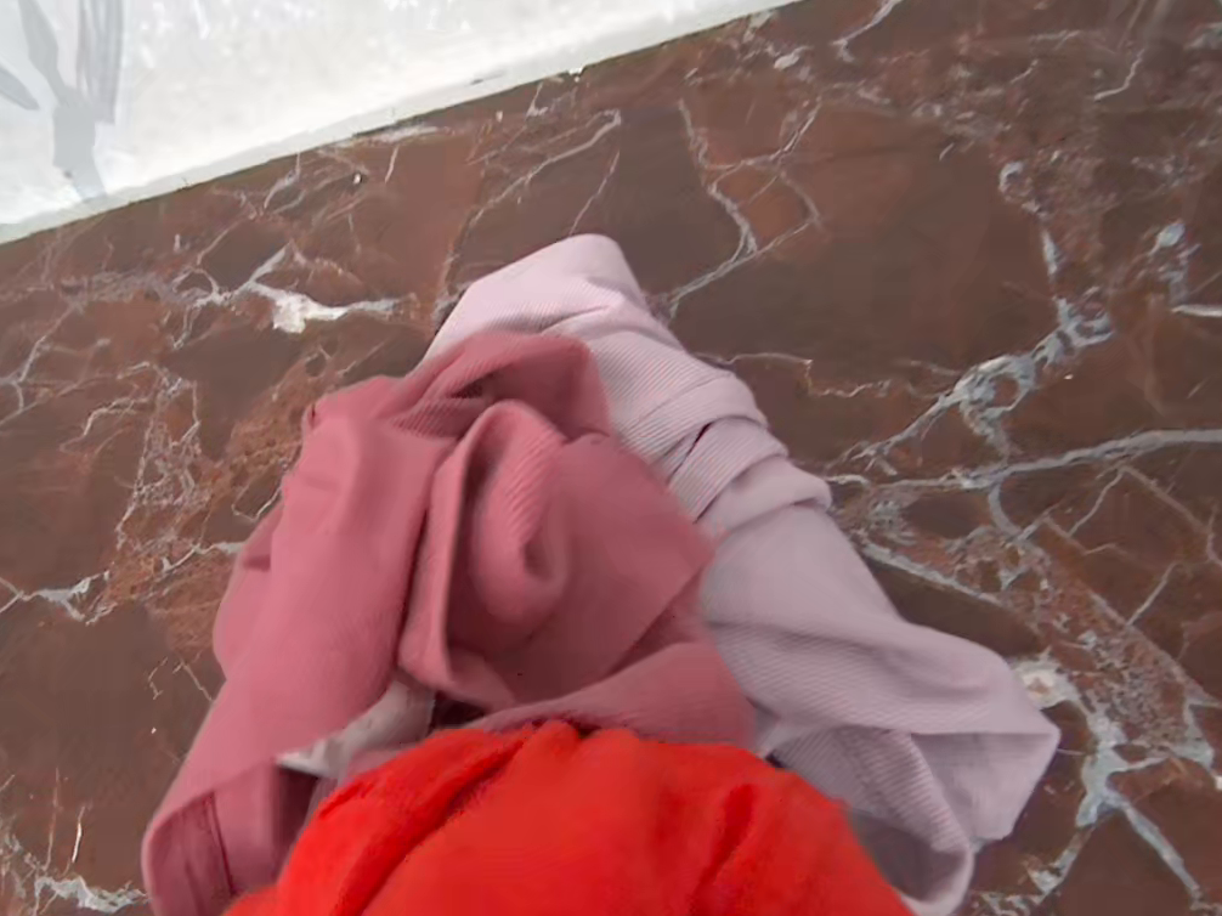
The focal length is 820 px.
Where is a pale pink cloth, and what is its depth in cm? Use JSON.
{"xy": [899, 714], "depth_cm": 24.3}
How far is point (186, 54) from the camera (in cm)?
43.7
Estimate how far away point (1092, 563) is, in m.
0.287
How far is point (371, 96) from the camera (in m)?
0.463
